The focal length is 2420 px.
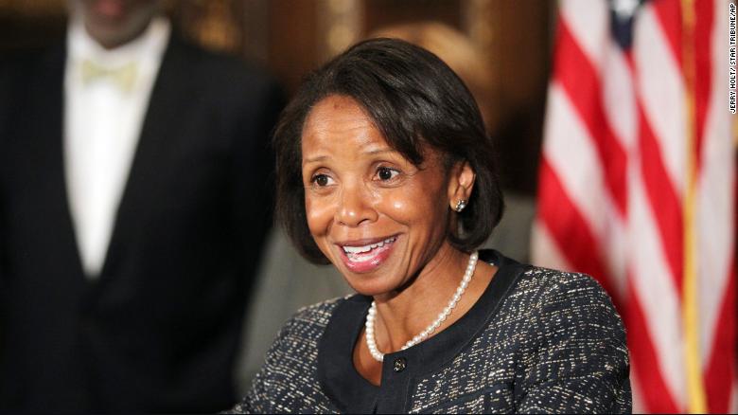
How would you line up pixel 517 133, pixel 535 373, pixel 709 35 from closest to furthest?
pixel 535 373 → pixel 709 35 → pixel 517 133

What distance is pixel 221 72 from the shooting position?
761 cm

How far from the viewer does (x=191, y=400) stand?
7.23 meters

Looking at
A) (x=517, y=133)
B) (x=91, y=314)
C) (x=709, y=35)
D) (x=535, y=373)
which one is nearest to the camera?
(x=535, y=373)

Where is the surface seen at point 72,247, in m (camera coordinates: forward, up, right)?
(7.21, -0.12, -0.88)

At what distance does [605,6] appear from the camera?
21.1ft

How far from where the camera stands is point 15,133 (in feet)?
24.5

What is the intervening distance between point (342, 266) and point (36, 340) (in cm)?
345

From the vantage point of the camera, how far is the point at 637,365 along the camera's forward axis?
603cm

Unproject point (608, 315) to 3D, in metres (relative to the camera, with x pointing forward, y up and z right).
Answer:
(3.78, -0.17, 0.38)

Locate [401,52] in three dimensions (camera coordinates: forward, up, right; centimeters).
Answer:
(378, 24, 5)

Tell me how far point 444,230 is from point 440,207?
0.11 meters

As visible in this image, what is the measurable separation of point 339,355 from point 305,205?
0.32 meters

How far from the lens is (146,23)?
7.73m

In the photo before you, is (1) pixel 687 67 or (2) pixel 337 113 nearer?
(2) pixel 337 113

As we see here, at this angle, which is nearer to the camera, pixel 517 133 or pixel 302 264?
pixel 302 264

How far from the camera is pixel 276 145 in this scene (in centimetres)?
431

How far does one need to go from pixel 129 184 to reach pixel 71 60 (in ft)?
2.20

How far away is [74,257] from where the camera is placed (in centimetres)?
721

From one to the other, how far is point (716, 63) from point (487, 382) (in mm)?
2592

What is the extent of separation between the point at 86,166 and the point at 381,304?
3.46 meters

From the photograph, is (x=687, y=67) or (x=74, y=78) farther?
(x=74, y=78)

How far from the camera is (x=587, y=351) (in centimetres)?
363
